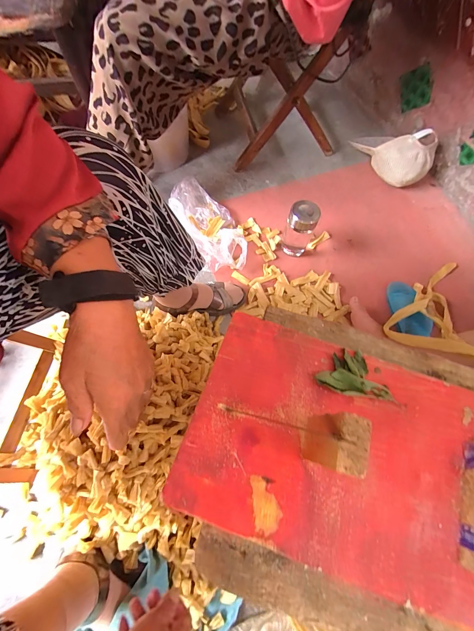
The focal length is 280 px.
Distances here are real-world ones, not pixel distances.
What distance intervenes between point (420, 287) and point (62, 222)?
0.86 metres

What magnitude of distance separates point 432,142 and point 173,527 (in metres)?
1.22

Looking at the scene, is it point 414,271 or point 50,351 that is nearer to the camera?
point 50,351

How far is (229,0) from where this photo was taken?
463 mm

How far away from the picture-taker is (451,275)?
2.669 ft

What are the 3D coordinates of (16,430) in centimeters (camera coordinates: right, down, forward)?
(-42.7, 22.4, 54.0)

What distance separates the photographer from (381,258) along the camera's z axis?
80.8cm

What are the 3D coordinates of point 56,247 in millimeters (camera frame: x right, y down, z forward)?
(-144, -54, 222)

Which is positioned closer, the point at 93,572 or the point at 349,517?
the point at 349,517

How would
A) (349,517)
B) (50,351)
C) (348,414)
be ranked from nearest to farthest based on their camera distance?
(348,414)
(349,517)
(50,351)

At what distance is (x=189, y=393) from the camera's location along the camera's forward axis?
567 mm

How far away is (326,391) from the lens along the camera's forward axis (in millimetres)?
243

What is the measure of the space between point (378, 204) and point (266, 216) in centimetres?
37.3

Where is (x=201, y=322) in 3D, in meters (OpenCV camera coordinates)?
(-0.090, 0.019, 0.703)

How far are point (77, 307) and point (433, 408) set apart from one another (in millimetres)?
313

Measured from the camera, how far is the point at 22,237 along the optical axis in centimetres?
22.7

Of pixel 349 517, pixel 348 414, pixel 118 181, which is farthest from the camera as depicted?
pixel 118 181

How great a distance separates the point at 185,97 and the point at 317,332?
61.6cm

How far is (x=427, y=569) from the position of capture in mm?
200

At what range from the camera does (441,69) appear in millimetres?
811

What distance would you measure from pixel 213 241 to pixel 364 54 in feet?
3.12

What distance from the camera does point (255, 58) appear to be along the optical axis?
1.790ft

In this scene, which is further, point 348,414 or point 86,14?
point 86,14
